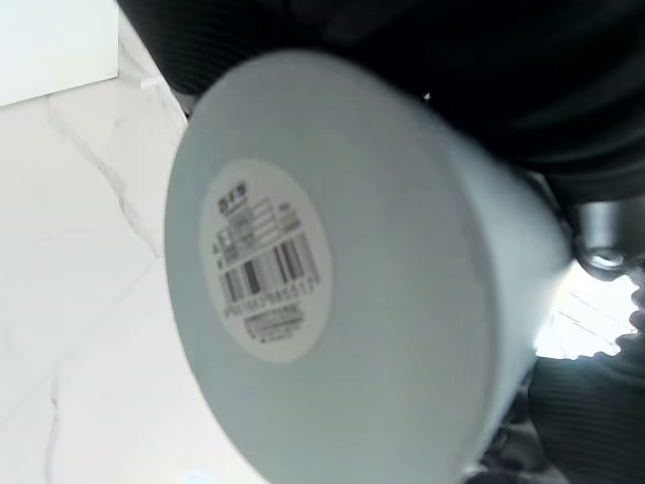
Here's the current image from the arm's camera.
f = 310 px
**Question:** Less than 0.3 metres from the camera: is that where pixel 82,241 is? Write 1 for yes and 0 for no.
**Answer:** 0

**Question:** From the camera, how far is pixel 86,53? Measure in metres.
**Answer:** 0.54 metres.

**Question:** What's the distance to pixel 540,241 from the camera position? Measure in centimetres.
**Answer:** Close to 7 centimetres.

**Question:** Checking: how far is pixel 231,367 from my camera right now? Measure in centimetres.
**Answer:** Roughly 8 centimetres from the viewpoint.

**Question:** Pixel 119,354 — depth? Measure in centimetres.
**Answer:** About 50 centimetres.

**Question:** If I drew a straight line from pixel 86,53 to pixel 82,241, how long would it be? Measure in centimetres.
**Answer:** Approximately 33 centimetres.

